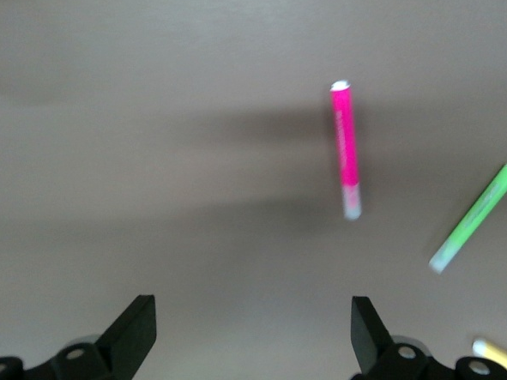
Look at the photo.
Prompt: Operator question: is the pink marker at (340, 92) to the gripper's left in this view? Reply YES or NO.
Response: NO

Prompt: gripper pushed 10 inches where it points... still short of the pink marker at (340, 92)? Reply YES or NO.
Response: NO

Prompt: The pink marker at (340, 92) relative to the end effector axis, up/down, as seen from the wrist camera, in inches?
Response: up 5.0

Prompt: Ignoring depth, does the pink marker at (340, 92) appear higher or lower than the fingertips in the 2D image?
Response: higher

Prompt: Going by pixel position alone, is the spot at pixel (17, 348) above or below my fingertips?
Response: below

